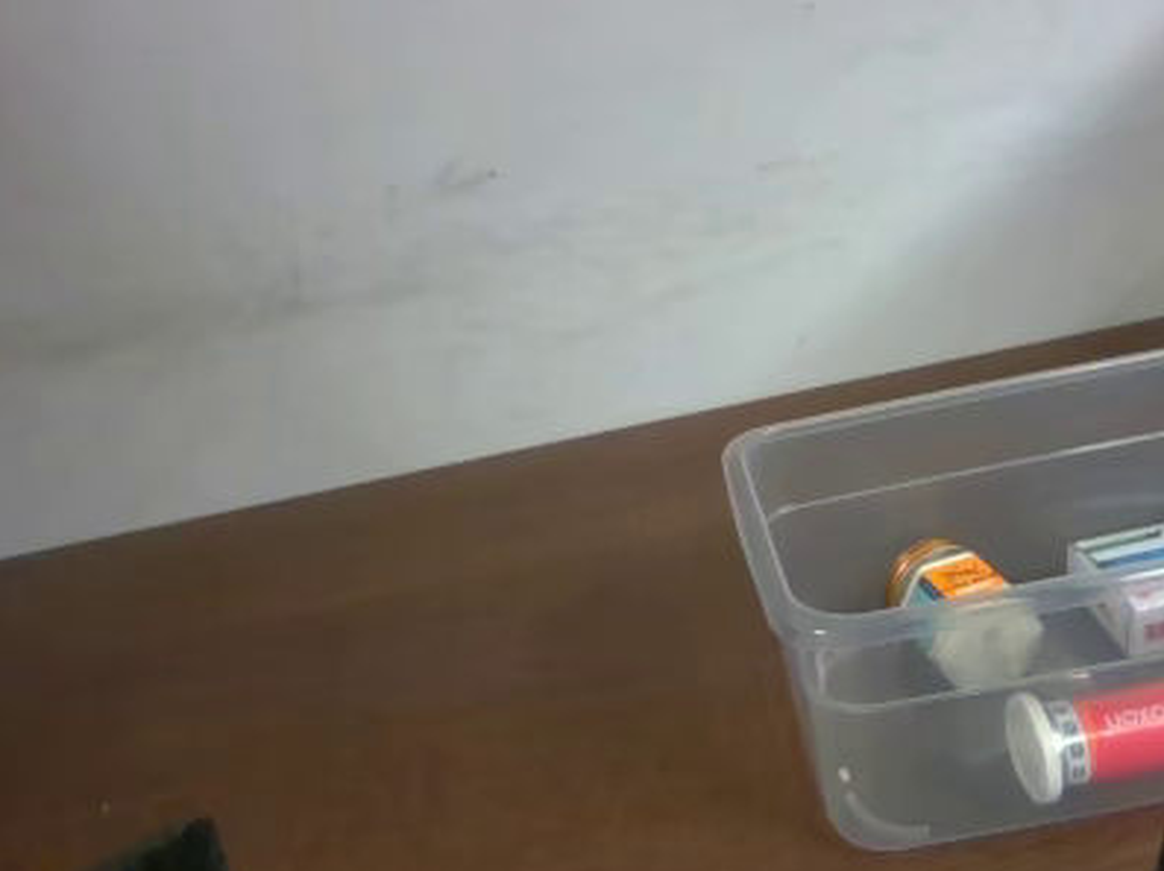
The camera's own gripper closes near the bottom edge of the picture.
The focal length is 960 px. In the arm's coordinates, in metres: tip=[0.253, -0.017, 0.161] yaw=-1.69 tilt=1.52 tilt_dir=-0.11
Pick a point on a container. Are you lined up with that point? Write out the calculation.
Container: at (1027, 464)
Where the gripper would land if lowered straight down: below the picture
Error right in the picture ≈ 0.112 m
Error up in the picture ≈ 0.266 m
Picture right, in the arm's axes = (cos(yaw), sin(yaw)) = (cos(-1.69), sin(-1.69)) = (-0.119, -0.993)
Picture up, in the arm's axes = (-sin(yaw), cos(yaw)) = (0.993, -0.119)
Move = error right × picture right + error up × picture up = 0.112 × (-0.119, -0.993) + 0.266 × (0.993, -0.119) = (0.251, -0.143) m
Target = tip + move = (0.253, -0.017) + (0.251, -0.143) = (0.504, -0.160) m
Distance to move = √(0.251² + (-0.143)²) = 0.289 m
Lined up (within 0.02 m)? 0.289 ≥ 0.02, so no
